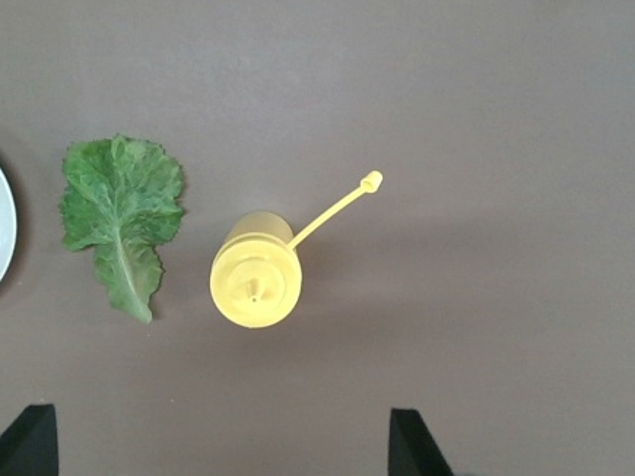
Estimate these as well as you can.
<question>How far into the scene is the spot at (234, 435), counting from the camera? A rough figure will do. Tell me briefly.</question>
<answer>Estimated at 57 cm.</answer>
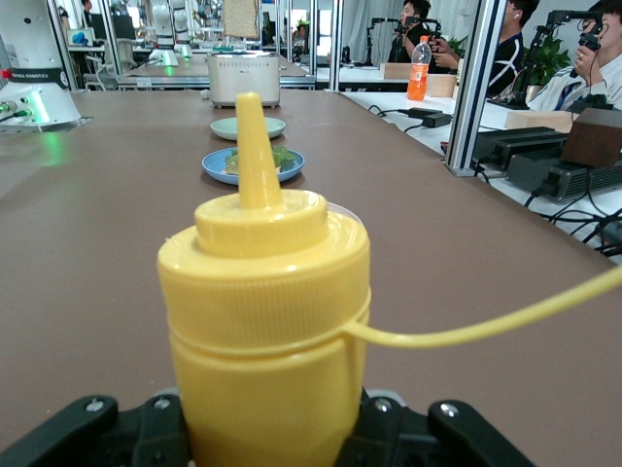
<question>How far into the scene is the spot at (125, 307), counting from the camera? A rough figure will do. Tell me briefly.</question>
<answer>Estimated at 38 cm.</answer>
